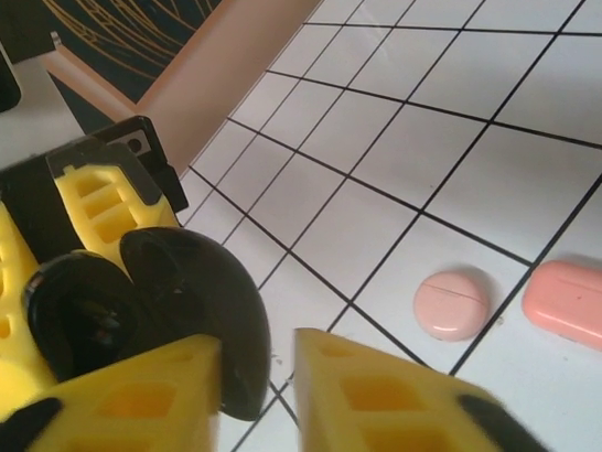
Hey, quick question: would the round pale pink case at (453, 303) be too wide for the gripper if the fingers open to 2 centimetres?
Yes.
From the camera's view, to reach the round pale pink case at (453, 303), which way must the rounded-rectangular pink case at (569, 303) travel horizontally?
Left.
